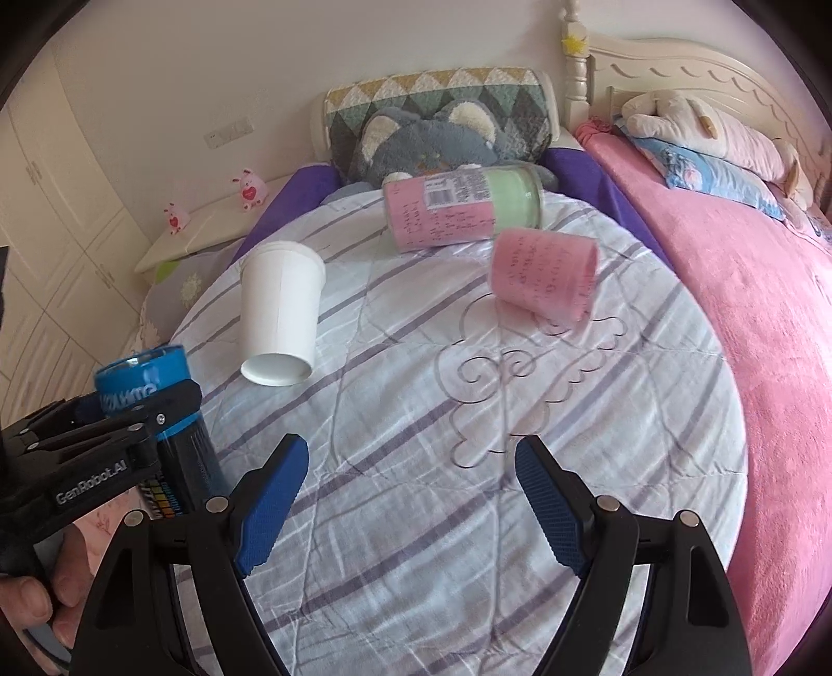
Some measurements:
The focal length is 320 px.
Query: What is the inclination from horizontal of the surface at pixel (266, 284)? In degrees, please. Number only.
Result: 17
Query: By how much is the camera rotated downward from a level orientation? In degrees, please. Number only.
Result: 52
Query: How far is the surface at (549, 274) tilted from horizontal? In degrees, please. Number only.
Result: 50
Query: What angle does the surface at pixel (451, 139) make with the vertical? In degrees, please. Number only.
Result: 39
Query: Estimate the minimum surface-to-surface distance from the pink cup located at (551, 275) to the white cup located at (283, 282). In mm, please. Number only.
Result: 123
